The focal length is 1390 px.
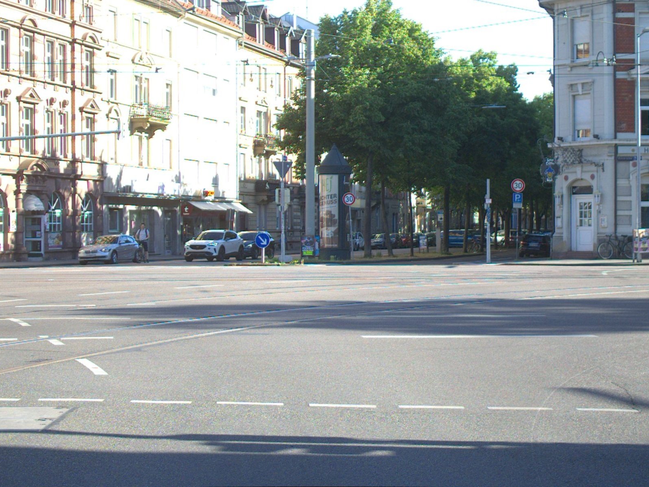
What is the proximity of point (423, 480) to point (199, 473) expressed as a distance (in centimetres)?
130

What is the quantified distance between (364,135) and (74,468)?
59961 millimetres

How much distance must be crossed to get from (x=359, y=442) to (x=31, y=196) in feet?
197

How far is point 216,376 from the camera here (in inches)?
505

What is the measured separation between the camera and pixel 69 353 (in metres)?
14.6

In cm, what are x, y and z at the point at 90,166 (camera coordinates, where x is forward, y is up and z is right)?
(7350, 405, -1240)

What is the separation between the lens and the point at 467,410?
10815 mm

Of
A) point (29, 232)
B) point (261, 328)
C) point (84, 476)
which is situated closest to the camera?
point (84, 476)

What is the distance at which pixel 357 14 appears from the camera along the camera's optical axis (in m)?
70.7

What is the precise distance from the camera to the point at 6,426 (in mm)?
9599

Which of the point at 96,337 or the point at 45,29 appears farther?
the point at 45,29

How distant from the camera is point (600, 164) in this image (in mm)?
58402

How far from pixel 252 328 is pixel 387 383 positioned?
18.3 feet

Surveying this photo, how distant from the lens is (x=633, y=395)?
11.9m

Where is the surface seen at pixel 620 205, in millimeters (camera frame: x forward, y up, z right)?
(57670, 1579, 12247)

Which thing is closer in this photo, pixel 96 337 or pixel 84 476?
pixel 84 476

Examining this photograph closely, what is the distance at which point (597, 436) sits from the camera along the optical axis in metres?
9.68

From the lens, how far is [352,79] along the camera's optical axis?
67680mm

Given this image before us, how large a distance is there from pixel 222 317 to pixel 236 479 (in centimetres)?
1189

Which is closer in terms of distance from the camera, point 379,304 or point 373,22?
point 379,304

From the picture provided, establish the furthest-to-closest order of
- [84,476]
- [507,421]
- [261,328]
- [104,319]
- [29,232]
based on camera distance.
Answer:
[29,232] > [104,319] > [261,328] > [507,421] > [84,476]

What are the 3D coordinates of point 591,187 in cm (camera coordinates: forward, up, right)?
(5925, 235, 1137)

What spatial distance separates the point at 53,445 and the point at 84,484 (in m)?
1.06
